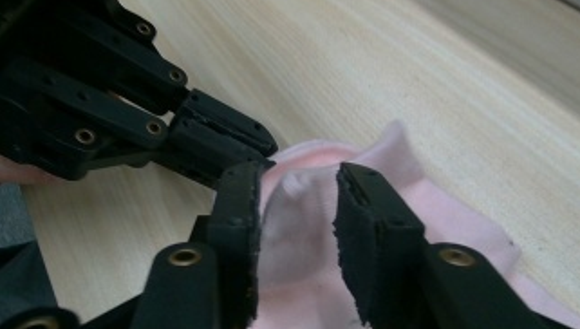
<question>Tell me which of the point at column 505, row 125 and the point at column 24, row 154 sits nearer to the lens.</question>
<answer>the point at column 24, row 154</answer>
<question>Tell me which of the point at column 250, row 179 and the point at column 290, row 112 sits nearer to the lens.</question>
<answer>the point at column 250, row 179</answer>
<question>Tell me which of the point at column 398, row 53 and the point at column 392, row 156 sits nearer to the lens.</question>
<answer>the point at column 392, row 156</answer>
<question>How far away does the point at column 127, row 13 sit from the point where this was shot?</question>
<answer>roughly 15.1 centimeters</answer>
